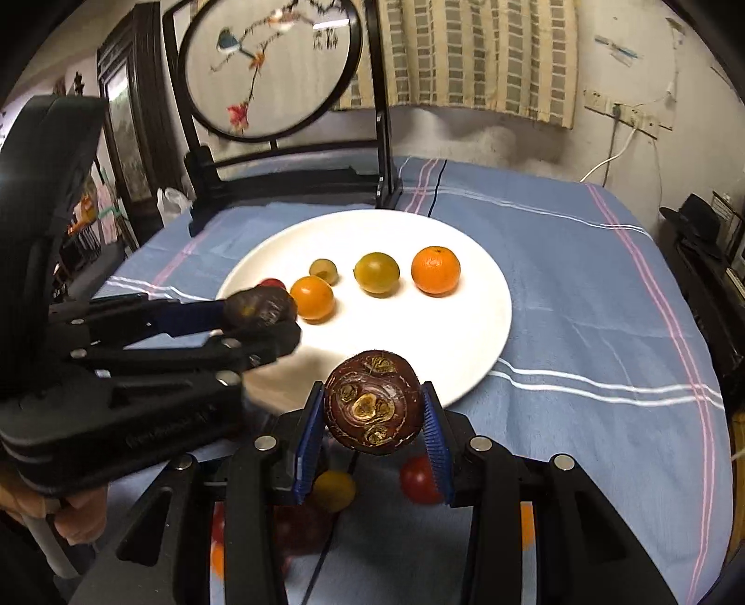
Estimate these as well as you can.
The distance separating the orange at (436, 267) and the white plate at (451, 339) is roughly 6.3 cm.
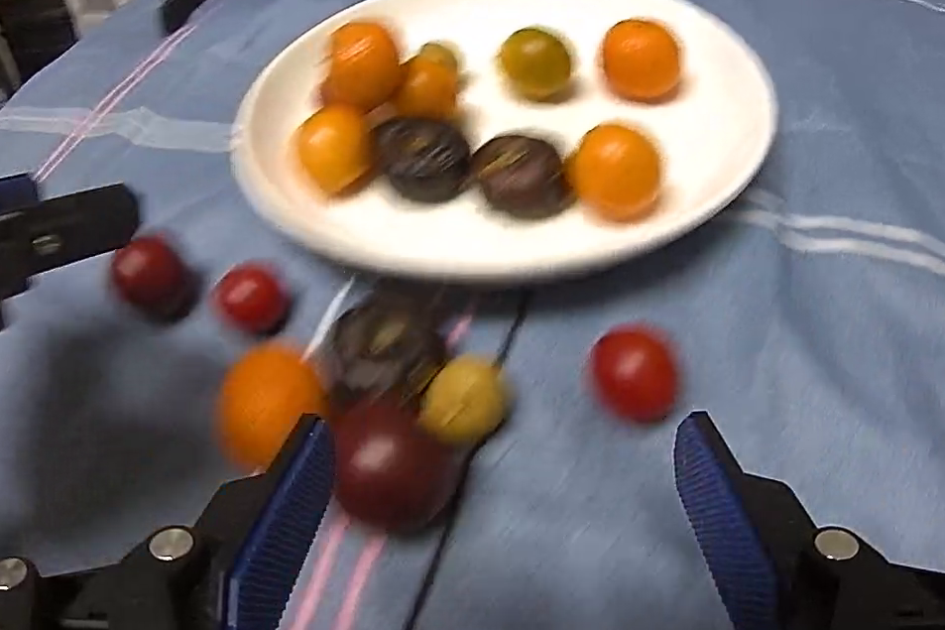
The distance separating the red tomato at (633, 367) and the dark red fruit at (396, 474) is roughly 7.8 cm.
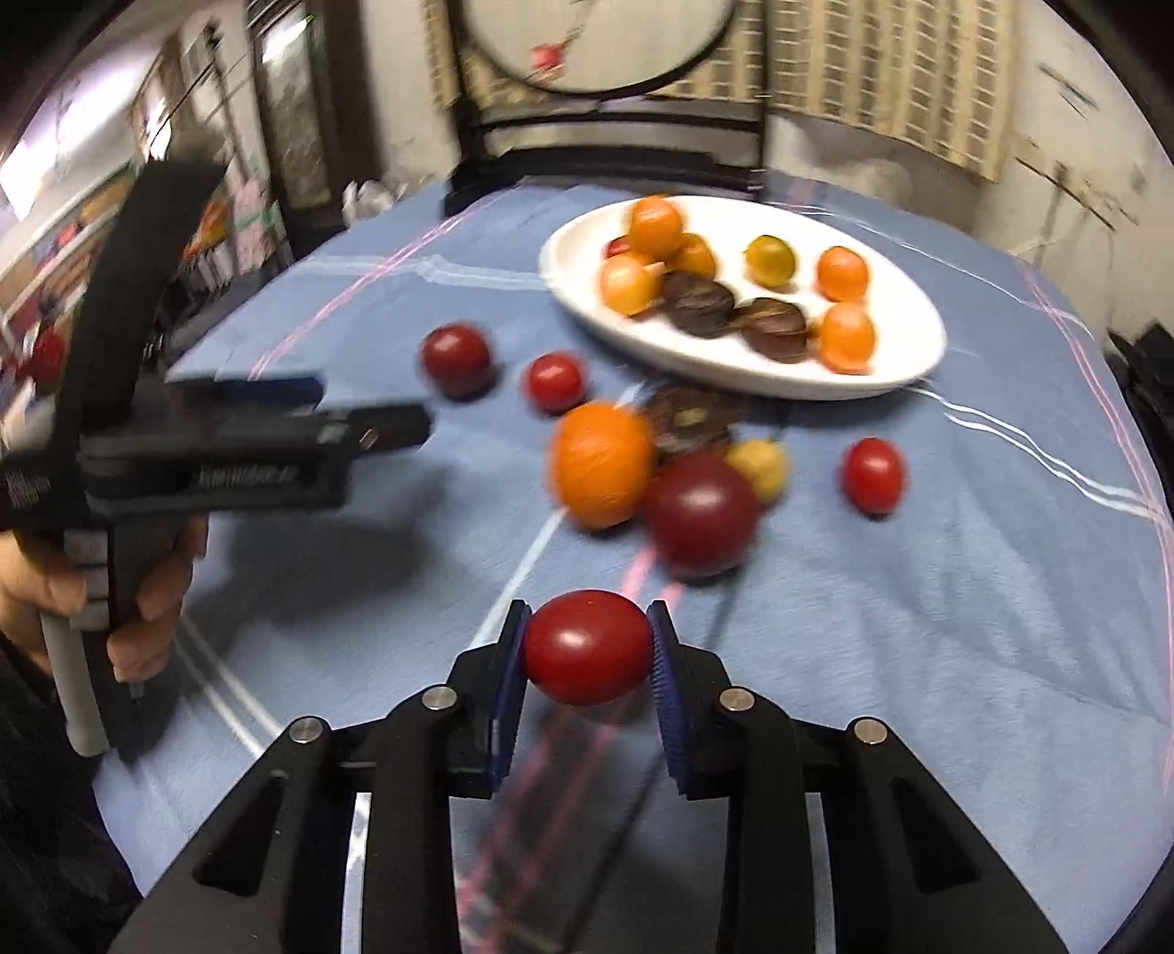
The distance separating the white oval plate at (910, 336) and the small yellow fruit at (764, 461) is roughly 17.0 cm.
